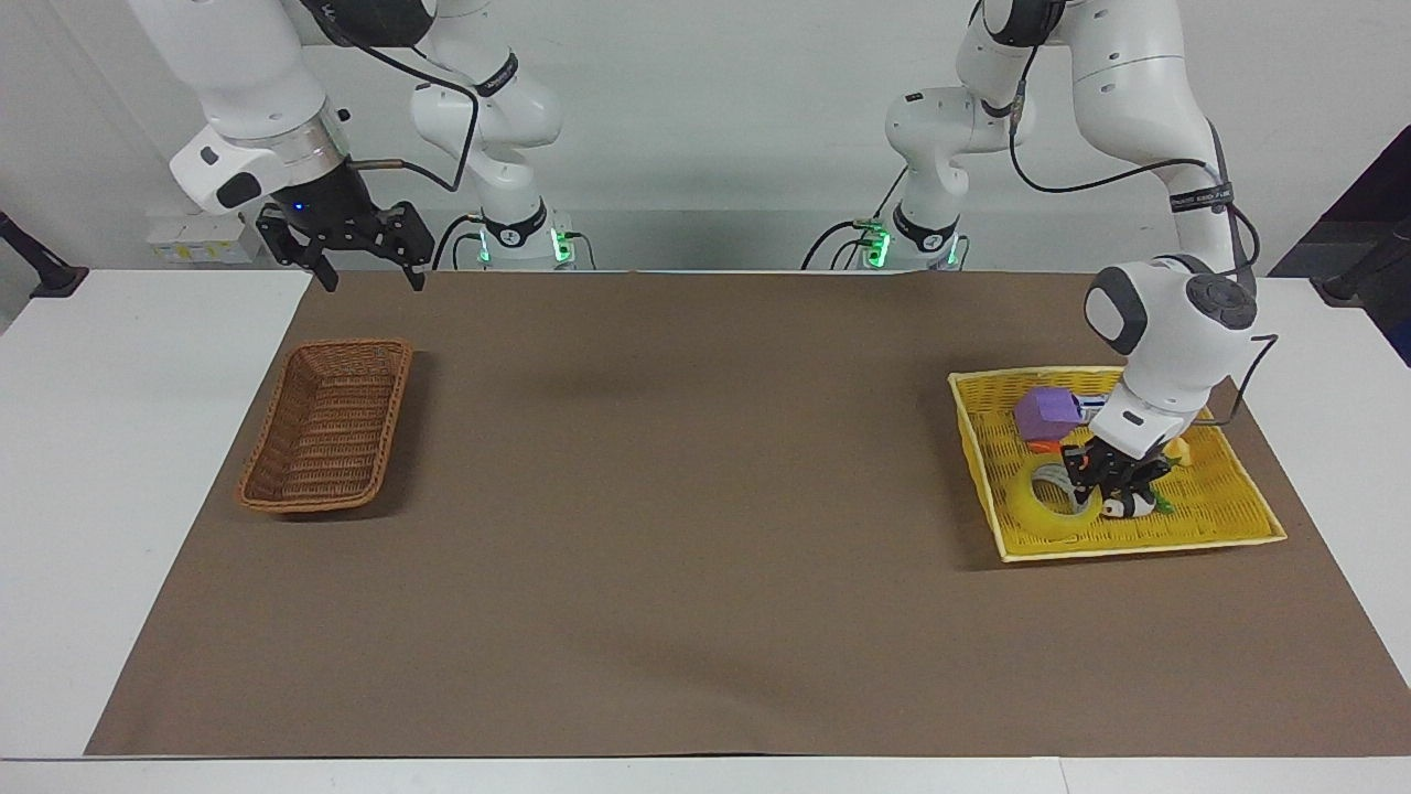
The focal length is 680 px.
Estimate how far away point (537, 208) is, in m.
1.29
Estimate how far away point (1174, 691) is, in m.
0.83
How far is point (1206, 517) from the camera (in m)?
0.96
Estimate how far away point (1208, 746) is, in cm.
79.5
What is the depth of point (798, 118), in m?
1.69
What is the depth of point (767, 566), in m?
0.92
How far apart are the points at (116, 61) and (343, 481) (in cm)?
132.8
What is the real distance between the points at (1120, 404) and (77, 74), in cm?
216.8
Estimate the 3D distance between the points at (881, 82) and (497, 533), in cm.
136.0
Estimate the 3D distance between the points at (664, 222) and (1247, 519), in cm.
149.2
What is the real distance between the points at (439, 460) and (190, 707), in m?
0.40
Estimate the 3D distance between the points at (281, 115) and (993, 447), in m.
0.95
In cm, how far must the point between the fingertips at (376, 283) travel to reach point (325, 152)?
18.7
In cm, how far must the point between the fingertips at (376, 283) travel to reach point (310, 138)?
20.5
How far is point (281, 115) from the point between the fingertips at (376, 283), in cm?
23.0
